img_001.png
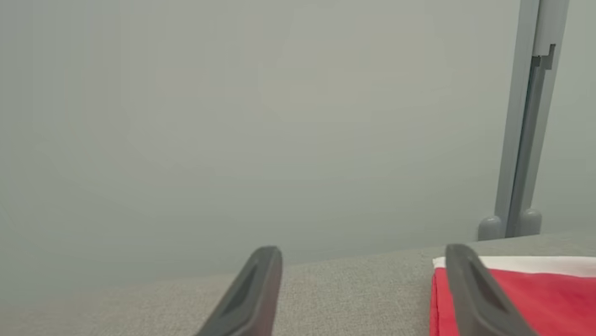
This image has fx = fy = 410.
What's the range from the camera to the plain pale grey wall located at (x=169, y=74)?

approx. 549 mm

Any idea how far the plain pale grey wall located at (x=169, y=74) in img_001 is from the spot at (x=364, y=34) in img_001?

approx. 245 mm

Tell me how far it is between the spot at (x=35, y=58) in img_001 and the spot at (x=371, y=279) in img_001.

approx. 464 mm

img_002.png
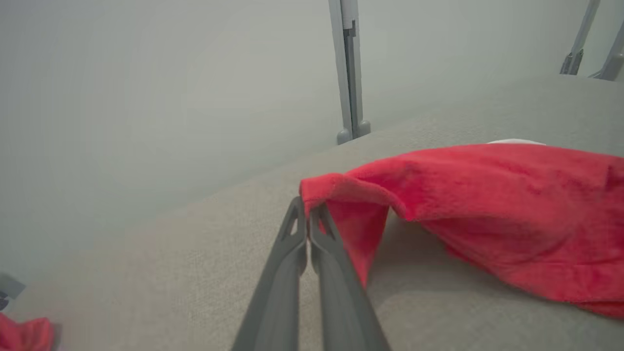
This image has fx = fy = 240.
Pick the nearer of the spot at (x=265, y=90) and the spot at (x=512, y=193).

the spot at (x=512, y=193)

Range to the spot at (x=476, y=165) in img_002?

approx. 161 mm

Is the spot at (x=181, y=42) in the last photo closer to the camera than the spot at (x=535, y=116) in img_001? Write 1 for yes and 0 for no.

1

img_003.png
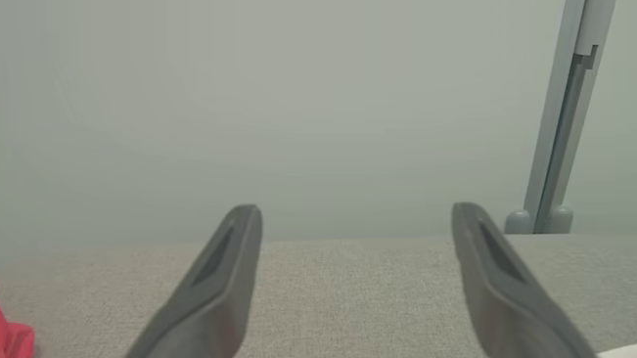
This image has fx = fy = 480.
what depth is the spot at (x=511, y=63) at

approx. 651 mm

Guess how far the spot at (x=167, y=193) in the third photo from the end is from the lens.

approx. 595 mm

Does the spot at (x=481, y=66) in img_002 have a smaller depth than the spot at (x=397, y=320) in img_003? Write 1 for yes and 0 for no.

0

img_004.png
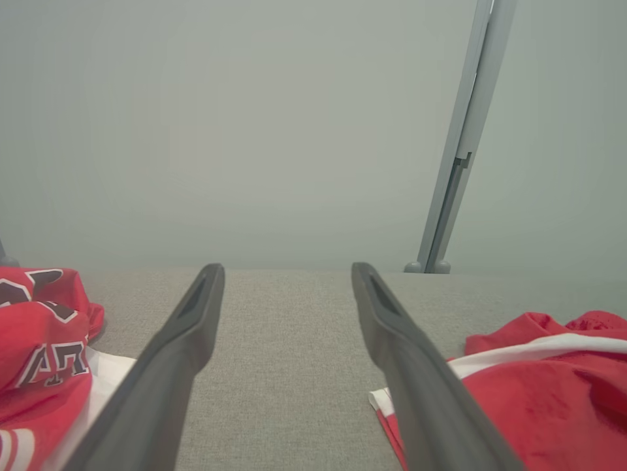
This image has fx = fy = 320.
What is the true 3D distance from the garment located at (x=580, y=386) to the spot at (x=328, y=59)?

approx. 596 mm

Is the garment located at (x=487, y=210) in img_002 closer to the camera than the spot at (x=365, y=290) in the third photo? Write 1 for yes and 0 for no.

1

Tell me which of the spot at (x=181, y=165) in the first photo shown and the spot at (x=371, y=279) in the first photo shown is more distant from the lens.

the spot at (x=181, y=165) in the first photo shown

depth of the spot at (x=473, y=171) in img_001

approx. 611 mm

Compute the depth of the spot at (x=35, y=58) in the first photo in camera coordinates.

approx. 535 mm

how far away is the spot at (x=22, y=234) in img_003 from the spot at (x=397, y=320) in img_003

approx. 614 mm

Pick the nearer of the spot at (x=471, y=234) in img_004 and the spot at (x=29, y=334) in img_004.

the spot at (x=29, y=334) in img_004

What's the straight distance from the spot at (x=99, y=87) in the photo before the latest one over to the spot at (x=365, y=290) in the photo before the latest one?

approx. 459 mm

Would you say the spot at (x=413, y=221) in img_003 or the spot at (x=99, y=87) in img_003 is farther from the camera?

the spot at (x=413, y=221) in img_003

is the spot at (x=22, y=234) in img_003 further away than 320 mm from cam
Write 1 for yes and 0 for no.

1

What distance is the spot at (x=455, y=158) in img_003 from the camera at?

approx. 706 mm

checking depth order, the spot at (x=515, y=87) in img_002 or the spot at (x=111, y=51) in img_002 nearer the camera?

the spot at (x=111, y=51) in img_002

